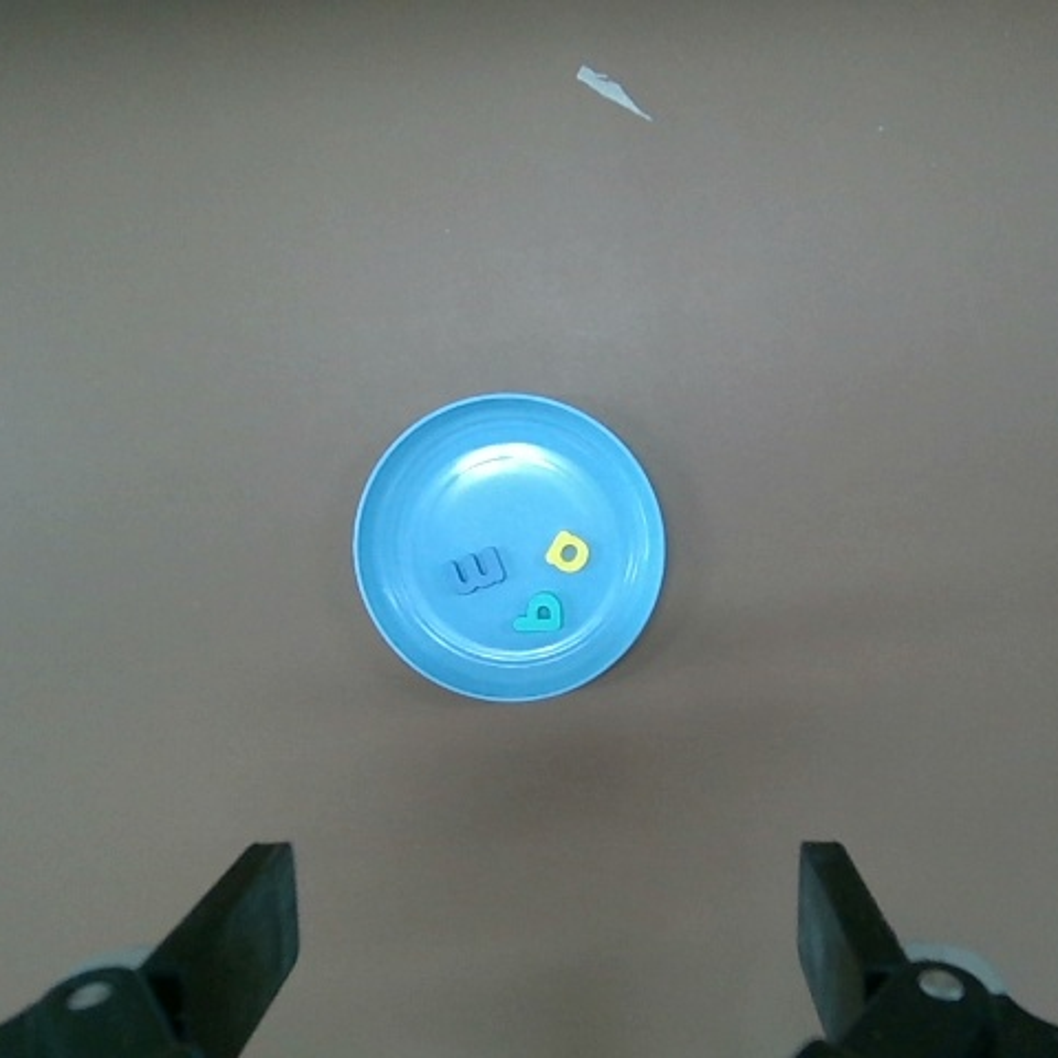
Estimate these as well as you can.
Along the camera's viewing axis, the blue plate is 55.7 centimeters out.
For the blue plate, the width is 19.9 centimeters.
